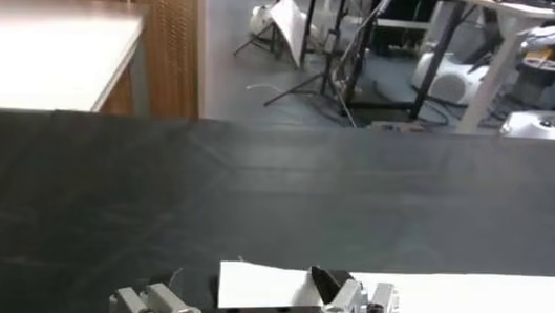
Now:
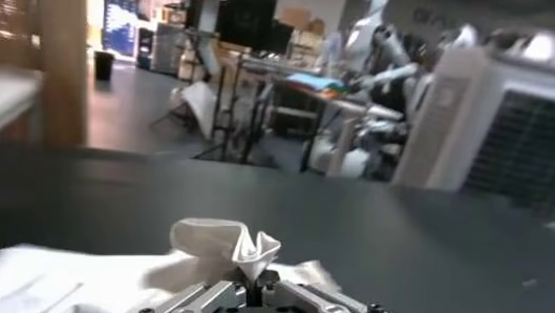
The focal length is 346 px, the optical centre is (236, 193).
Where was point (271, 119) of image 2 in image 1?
[371, 36]
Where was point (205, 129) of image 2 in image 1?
[294, 54]
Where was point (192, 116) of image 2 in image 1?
[280, 39]
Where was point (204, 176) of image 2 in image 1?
[457, 167]
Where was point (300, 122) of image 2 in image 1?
[405, 36]
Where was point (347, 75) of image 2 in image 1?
out of view
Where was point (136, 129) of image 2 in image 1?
[220, 60]
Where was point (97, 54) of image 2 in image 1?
out of view
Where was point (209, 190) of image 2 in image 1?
[487, 199]
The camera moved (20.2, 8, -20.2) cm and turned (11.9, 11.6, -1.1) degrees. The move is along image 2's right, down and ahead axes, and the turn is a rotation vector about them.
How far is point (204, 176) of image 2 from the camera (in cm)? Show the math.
In image 1: (457, 167)
Lens distortion: small
With the camera's turn undone = (457, 167) rotated by (-11.9, -11.6, 1.1) degrees = (369, 242)
Disparity in x = 369 - 204 = 165 px
Pixels from centre = 369 - 236 = 133 px
Depth = (focal length * move right - pixels from centre * move ahead) / disparity = (346 * 20.2 - 133 * (-20.2)) / 165 = (6989.2 - (-2686.6)) / 165 = 9675.8 / 165 = 58.6 cm
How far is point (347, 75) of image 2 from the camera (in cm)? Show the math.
In image 1: out of view, so can't triangulate
Estimated depth ~ 282.9 cm
